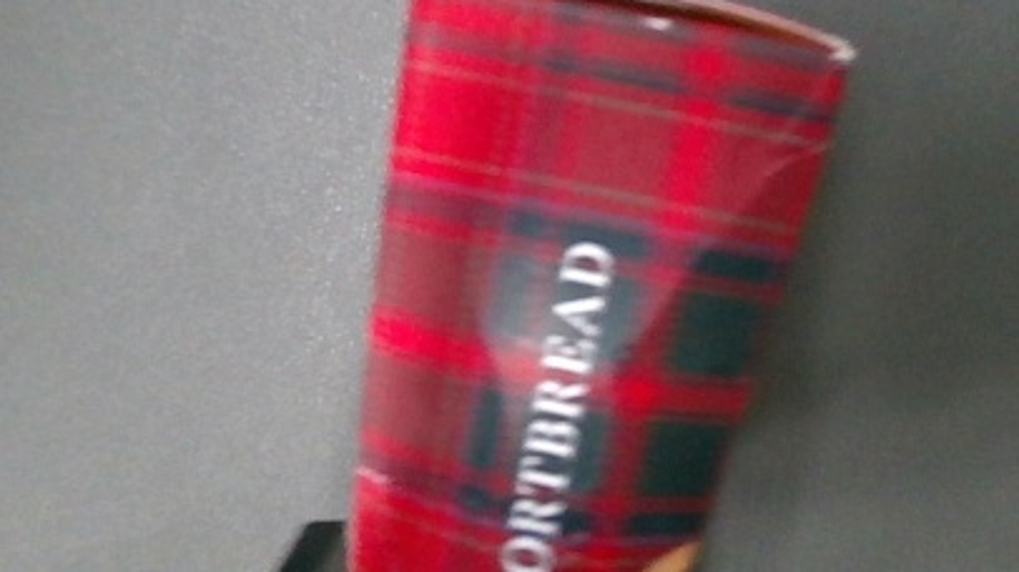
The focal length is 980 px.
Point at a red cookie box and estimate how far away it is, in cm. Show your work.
Position in the image: (581, 412)
Endpoints: (363, 394), (729, 443)
Apparent size = sqrt((729 - 363)^2 + (443 - 394)^2) = 369 px
True size ≈ 4.3 cm
Distance = focal length * true size / apparent size = 980 * 4.3 / 369 = 11.4 cm
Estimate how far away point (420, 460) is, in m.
0.112
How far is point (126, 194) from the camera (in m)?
0.200
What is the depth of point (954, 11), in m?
0.180
